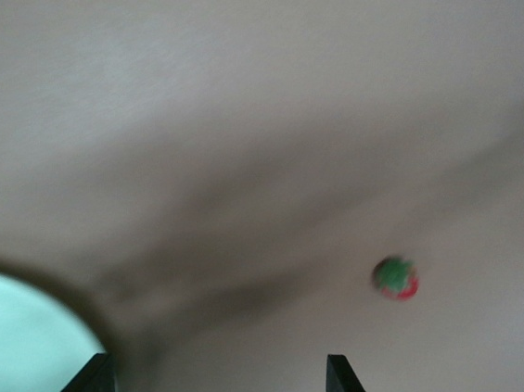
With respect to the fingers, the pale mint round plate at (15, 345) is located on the left.
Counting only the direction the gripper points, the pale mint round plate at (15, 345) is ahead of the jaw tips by 7 centimetres.
